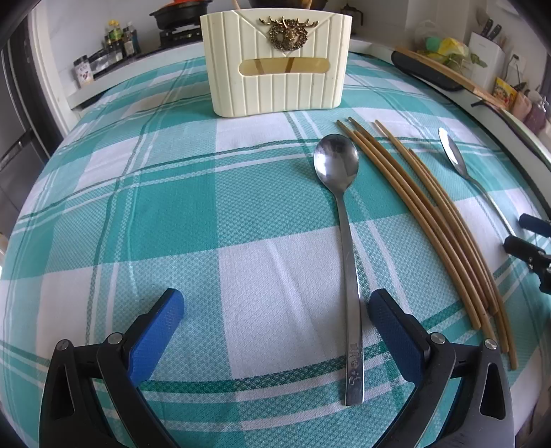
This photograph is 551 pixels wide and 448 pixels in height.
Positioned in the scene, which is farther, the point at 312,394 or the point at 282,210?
the point at 282,210

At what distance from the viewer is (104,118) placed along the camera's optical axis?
0.936 feet

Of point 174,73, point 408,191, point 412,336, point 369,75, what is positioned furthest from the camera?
point 174,73

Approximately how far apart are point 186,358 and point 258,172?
0.137 metres

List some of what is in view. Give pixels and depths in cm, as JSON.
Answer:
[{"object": "cream utensil holder", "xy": [278, 61], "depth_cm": 18.0}, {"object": "plain steel spoon", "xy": [349, 243], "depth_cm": 12.8}]

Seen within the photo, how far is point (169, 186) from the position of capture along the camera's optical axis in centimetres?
16.1

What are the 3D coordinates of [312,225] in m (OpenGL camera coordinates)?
(0.023, -0.001, -0.138)

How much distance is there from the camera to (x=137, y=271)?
0.385ft

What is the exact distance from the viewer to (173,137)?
20.7 centimetres

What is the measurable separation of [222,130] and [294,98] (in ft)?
0.291

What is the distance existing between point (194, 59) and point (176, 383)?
0.682 metres

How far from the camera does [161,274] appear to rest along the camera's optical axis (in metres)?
0.118

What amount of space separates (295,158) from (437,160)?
0.164 meters

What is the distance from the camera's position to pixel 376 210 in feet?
0.477

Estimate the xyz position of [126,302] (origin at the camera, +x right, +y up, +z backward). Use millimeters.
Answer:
(-90, -47, -105)

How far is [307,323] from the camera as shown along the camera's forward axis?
102mm

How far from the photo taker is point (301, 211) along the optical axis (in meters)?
0.144

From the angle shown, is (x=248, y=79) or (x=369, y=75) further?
(x=369, y=75)
